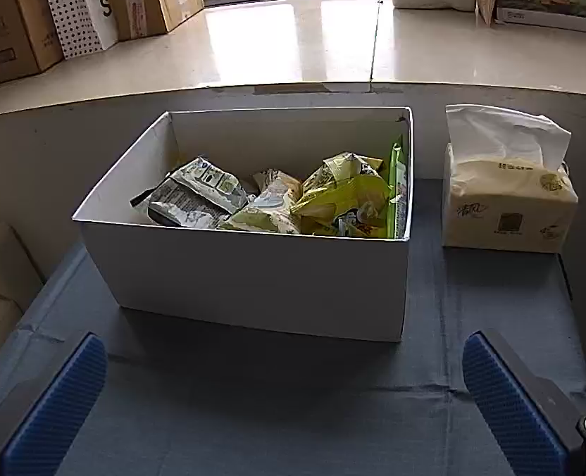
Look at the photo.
Please determine how far apart the surface at x=75, y=462 and the surface at x=399, y=360 are. Measure in centimetres. Roughly is fine. Leave out the unit.

29

Is the surface at x=560, y=370 in excess of 20 centimeters from the lens? Reply YES or NO.

YES

Which one is less deep in the scene, the surface at x=406, y=447 or the surface at x=201, y=0?

surface at x=406, y=447

Range to the surface at x=399, y=360? Measure in centimetres. Roughly is fine. Leave out the unit.

35

More than 20 centimeters between the camera and the surface at x=290, y=298? Reply YES or NO.

YES

